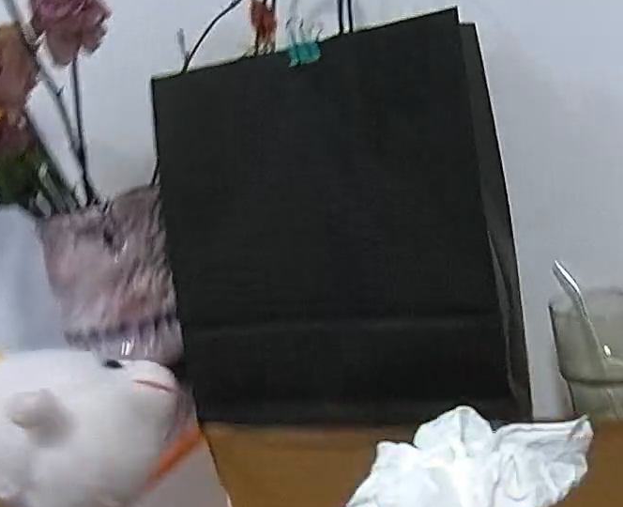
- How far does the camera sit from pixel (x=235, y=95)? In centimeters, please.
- About 51.6 cm
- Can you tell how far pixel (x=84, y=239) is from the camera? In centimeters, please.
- About 56.8 cm
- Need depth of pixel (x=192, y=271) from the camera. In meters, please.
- About 0.544 m
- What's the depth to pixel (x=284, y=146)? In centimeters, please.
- About 50.5 cm
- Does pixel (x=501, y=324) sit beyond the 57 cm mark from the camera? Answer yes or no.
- No
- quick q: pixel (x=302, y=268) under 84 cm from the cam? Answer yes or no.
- Yes
